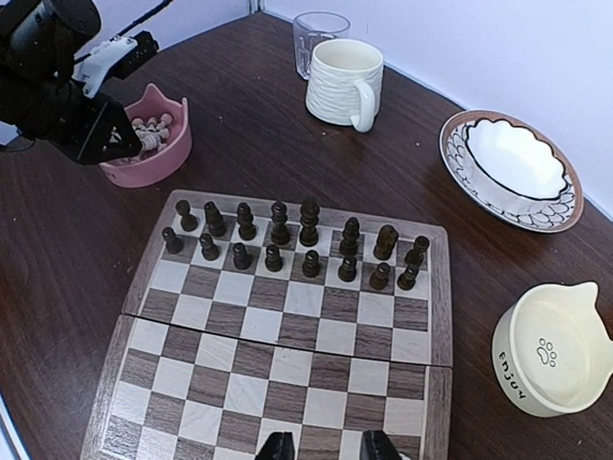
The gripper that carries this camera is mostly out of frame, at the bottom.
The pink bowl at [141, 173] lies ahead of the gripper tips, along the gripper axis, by 312 millimetres.
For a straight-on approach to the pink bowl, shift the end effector 206 millimetres left and 21 millimetres up.
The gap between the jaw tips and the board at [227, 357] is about 199 millimetres.
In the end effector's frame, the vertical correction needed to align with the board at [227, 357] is 98 millimetres down.
